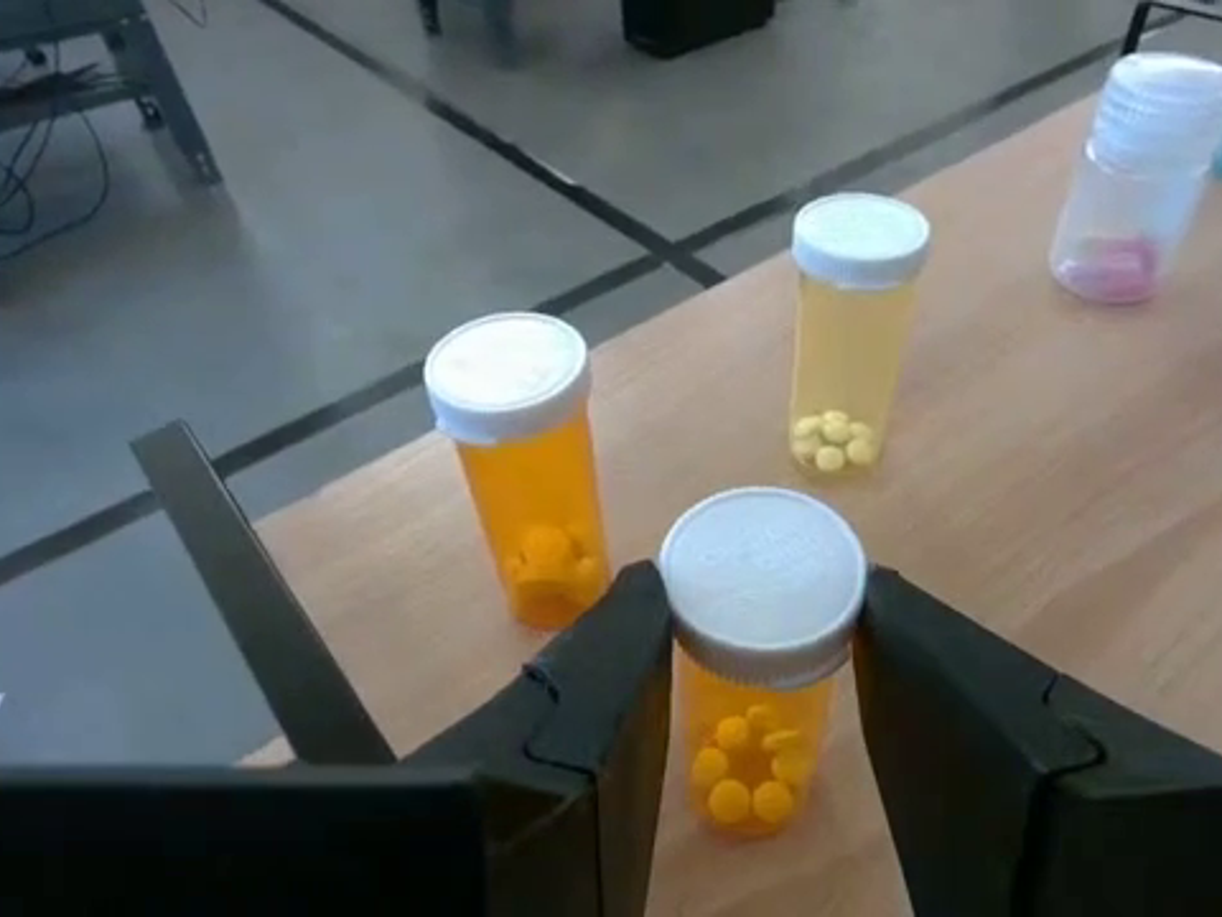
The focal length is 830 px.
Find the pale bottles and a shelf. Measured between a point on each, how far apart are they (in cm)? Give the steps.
Pale bottles: pixel (1129, 174), depth ≈ 22.7 cm
Shelf: pixel (1078, 485), depth ≈ 19.4 cm
Gap in the image plane ≈ 9.0 cm
Depth gap = 22.7 - 19.4 = 3.3 cm
Distance = √(gap in the image plane² + depth gap²) = √(9.0² + 3.3²) = 9.6 cm
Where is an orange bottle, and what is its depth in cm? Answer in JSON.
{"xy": [754, 668], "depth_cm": 9.6}
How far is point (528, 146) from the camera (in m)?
2.566
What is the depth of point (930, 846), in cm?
8.0
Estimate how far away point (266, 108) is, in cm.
278.7
